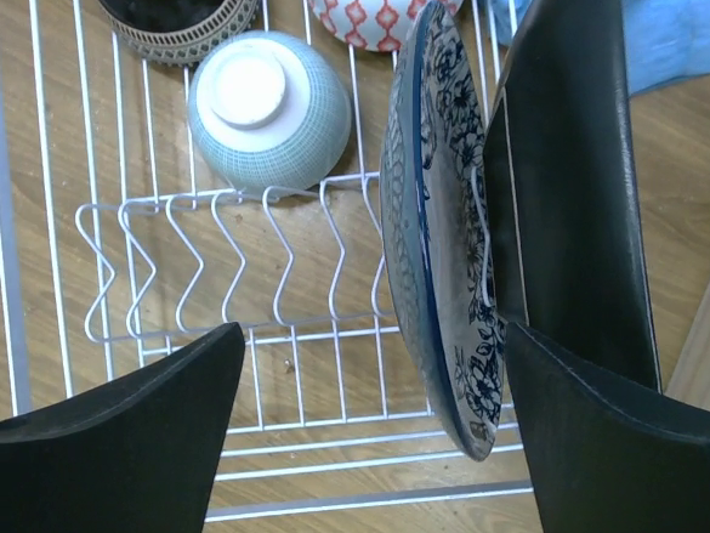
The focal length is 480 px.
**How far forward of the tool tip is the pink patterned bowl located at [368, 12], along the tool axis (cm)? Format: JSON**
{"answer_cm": 24.2}

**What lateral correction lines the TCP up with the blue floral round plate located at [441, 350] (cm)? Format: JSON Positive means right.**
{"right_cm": 2.1}

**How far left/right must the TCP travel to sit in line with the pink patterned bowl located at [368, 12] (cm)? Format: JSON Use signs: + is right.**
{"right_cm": -0.7}

